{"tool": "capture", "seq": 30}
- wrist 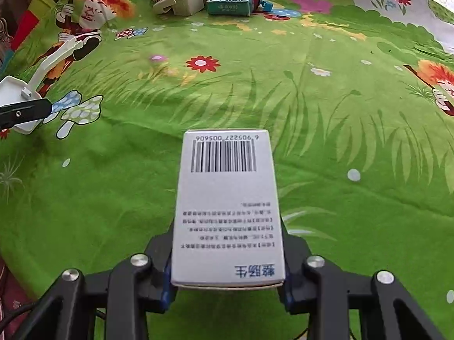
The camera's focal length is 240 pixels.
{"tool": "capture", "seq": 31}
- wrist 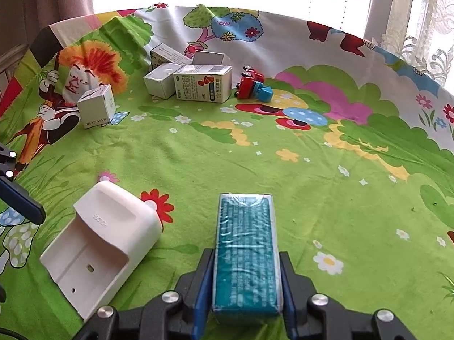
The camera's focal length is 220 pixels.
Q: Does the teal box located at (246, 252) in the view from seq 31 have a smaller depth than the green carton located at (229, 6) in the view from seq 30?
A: Yep
